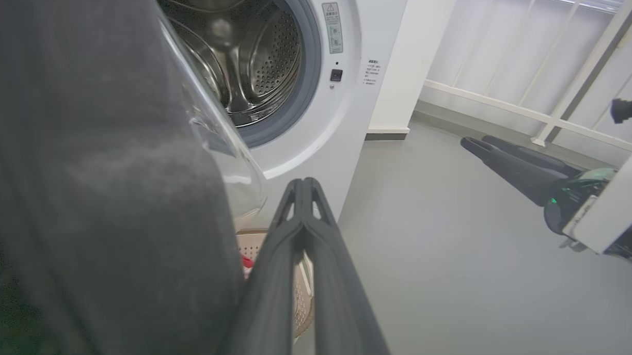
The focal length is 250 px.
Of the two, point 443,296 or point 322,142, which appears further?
point 443,296

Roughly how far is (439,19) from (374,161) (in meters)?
0.70

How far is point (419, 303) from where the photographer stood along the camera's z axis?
0.66 metres

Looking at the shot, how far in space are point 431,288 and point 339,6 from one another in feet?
2.37

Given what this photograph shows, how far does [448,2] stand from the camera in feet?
3.47

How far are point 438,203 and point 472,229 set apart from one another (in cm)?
15.5

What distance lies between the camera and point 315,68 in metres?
0.46

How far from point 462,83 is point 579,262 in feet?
4.56

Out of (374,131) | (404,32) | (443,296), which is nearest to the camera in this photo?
(443,296)

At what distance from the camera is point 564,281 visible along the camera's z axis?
79.0 centimetres

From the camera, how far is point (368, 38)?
0.44 meters

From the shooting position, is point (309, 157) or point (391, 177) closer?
point (309, 157)

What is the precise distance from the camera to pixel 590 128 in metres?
1.67

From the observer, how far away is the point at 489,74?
1.74 metres

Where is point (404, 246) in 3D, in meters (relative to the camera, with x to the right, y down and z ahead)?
(0.279, 0.222, 0.811)

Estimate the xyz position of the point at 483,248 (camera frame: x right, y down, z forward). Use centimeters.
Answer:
(57.1, 24.4, 86.0)

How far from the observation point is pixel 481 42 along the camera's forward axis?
1653mm

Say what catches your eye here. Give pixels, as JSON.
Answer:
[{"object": "dark door", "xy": [91, 171]}]
